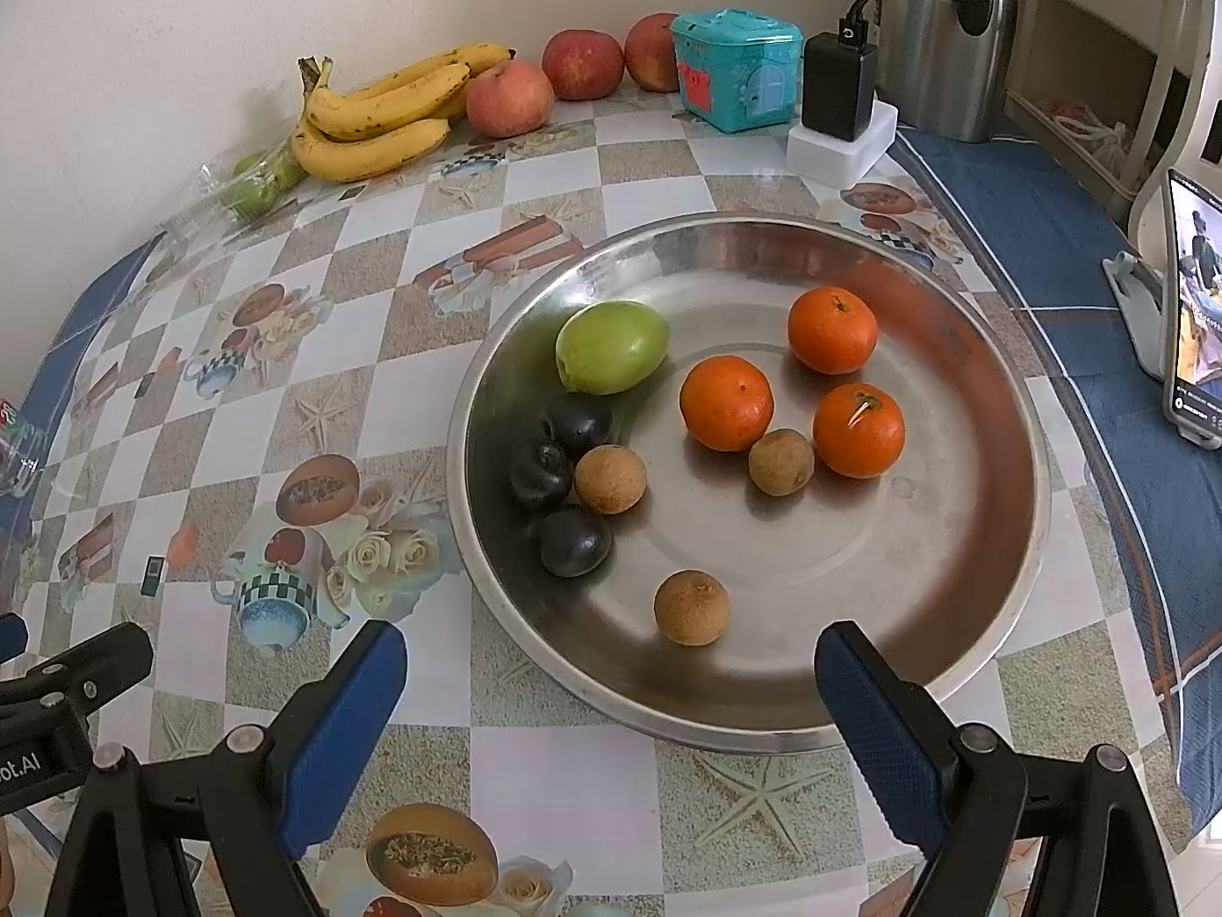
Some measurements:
- Quick check: is the green fruit @ (611, 346) less than 0.08 m wide? Format: JSON
- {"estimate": true}
- Relative to the green fruit @ (611, 346), is the round steel tray @ (944, 577) on the left or the right in the image? Format: JSON
- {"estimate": "right"}
- Tell me whether the green fruit @ (611, 346) is left or right of the charger in the image. Format: JSON
- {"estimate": "left"}
- In the image, does the round steel tray @ (944, 577) appear up or down from the green fruit @ (611, 346)? Format: JSON
- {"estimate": "down"}
